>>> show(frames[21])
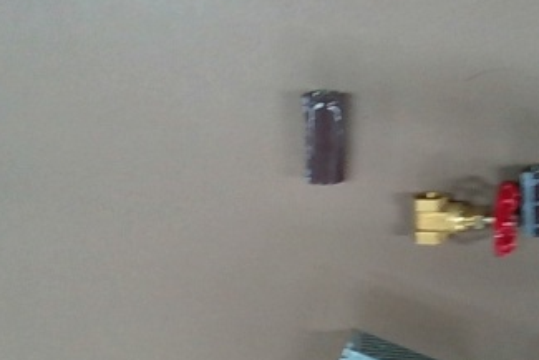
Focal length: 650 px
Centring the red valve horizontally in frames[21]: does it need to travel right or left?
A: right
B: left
B: left
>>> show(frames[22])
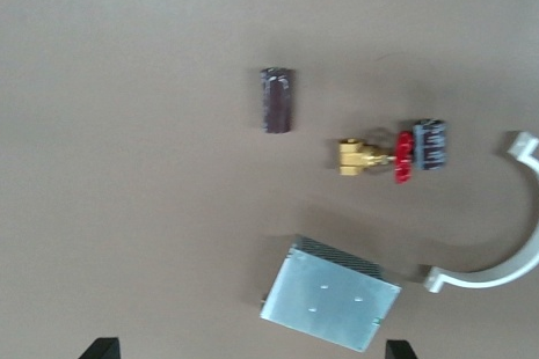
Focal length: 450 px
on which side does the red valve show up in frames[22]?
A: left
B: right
B: right
